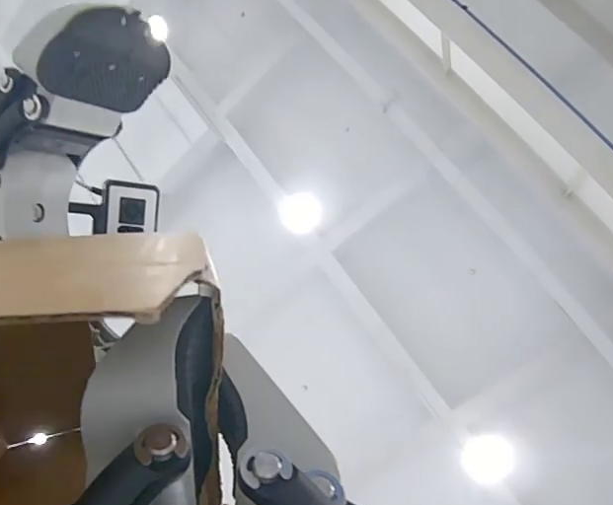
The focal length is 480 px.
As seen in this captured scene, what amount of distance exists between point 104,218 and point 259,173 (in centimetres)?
830.7

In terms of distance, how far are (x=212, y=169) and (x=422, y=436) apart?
574.5 cm

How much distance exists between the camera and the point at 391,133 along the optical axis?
7936 millimetres

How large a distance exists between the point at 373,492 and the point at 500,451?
2.028 m

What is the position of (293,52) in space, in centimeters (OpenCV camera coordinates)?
(-24.5, -323.2, 844.6)

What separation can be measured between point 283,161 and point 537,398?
5302 millimetres

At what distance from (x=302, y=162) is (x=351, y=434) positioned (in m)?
4.586

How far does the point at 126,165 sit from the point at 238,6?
128.86 inches

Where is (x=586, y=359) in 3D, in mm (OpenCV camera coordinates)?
(3722, 1438, 6791)

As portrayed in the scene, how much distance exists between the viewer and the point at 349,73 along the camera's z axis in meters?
8.067

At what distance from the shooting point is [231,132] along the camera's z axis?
8609mm

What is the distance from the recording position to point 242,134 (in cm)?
863.0

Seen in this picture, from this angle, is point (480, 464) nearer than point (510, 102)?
No

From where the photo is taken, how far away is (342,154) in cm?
815.9

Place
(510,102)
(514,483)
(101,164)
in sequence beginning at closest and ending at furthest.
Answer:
(510,102)
(514,483)
(101,164)

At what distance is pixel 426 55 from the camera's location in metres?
6.733

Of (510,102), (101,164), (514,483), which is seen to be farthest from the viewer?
(101,164)

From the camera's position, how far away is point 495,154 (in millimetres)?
7353

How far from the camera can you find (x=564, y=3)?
238.21 inches

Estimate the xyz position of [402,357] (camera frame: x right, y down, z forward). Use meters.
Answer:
(1.499, 1.644, 7.612)

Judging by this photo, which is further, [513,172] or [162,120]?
[162,120]

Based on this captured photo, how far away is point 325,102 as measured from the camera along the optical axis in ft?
27.132
